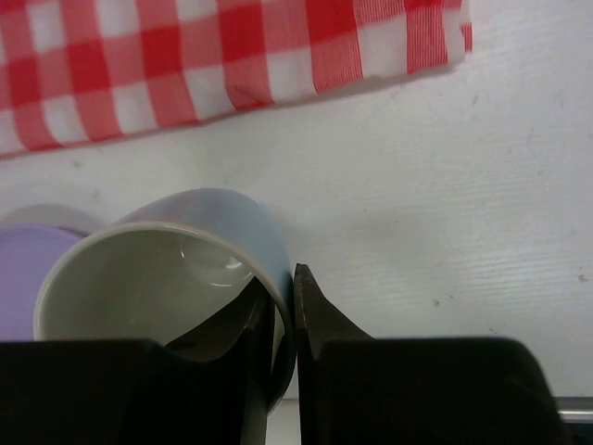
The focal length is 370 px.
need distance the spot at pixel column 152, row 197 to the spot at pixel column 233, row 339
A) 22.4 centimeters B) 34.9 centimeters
A
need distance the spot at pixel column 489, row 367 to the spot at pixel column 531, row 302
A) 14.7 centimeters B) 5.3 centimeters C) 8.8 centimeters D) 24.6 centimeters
D
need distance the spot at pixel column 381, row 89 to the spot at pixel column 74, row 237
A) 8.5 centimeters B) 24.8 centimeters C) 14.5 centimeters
B
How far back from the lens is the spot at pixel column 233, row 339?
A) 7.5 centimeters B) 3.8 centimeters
A
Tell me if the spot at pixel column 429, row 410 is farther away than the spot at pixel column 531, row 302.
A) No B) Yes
A
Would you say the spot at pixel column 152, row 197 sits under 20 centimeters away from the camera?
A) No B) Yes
A
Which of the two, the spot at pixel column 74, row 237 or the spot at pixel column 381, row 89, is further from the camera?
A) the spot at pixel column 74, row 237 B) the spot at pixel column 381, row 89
A
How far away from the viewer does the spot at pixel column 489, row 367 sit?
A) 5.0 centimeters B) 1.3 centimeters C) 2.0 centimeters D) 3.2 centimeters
D
